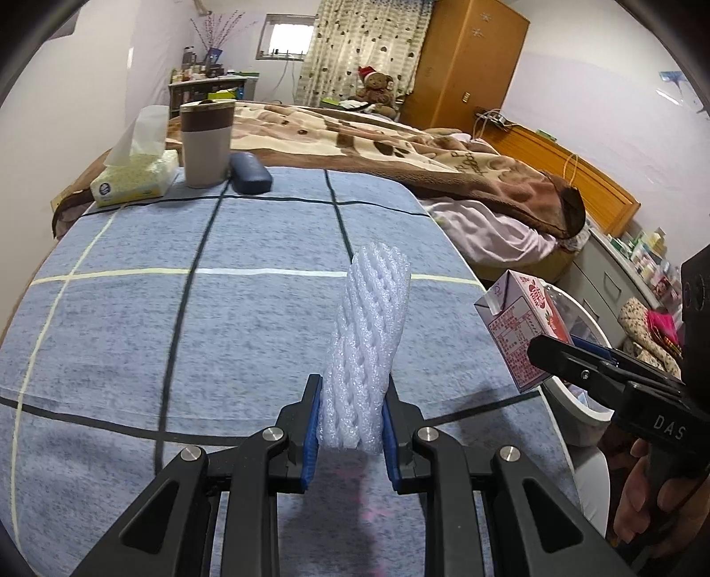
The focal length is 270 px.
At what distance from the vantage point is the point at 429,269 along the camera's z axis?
0.305 metres

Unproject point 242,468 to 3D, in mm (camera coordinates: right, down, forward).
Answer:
(-30, 42, 61)

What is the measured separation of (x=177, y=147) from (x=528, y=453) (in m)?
0.916

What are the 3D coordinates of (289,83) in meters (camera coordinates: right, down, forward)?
(-0.583, -2.109, 1.816)

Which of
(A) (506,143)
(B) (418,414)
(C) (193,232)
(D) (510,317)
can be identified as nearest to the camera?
(B) (418,414)

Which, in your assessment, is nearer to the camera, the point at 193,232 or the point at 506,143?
the point at 193,232

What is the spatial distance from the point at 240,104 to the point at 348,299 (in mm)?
1657

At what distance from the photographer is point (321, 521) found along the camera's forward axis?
4.80 inches

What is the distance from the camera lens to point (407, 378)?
0.204 m

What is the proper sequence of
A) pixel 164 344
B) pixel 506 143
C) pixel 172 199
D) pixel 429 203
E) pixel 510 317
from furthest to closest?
pixel 506 143 → pixel 429 203 → pixel 172 199 → pixel 164 344 → pixel 510 317

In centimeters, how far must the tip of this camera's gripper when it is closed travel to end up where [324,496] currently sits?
7.5

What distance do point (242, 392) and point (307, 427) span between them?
104 mm

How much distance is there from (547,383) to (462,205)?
570 millimetres

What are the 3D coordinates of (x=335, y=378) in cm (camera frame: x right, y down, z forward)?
(-0.6, 2.5, 9.9)

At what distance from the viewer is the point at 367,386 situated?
0.096 meters

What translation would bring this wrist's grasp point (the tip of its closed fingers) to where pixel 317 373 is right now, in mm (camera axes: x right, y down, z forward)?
(-25, 9, 61)

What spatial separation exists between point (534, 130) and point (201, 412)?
7.076ft

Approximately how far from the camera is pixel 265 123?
33.56 inches

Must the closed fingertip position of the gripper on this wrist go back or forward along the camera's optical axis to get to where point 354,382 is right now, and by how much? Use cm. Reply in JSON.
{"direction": "back", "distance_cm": 3.5}

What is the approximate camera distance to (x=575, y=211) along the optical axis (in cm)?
68.4

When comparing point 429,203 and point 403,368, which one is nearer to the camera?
point 403,368

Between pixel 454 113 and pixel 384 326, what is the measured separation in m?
2.219

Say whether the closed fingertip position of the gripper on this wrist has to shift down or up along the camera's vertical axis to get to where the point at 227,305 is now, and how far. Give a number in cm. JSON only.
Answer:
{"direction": "up", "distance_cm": 4.0}

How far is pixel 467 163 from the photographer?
91.7 centimetres

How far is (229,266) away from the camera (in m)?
0.240

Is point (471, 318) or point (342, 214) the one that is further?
point (342, 214)

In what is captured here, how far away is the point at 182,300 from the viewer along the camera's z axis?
0.661 ft
